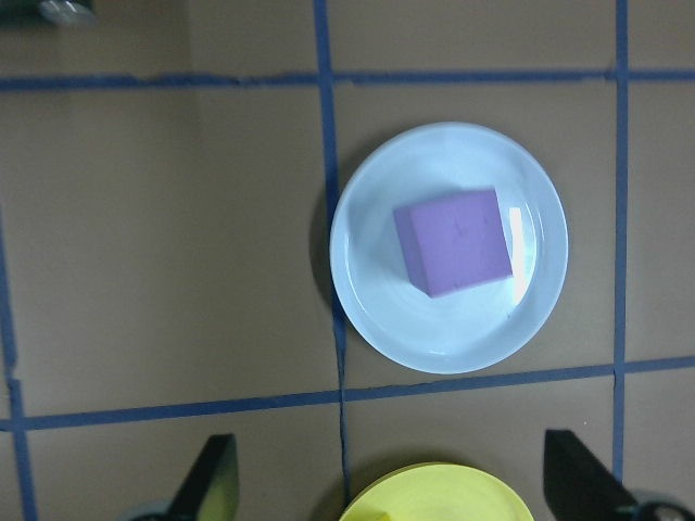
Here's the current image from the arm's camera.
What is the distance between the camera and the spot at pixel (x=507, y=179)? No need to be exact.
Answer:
The camera is 39 centimeters from the spot at pixel (x=507, y=179).
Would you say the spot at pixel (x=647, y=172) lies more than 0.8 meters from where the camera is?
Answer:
No
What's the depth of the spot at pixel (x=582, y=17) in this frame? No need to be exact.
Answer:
Roughly 39 centimeters from the viewpoint.
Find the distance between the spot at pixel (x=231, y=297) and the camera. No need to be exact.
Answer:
Close to 38 centimeters.
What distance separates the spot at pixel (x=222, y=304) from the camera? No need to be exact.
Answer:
Approximately 38 centimeters.
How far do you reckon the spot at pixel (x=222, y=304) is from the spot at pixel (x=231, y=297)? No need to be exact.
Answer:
About 1 centimeter apart.
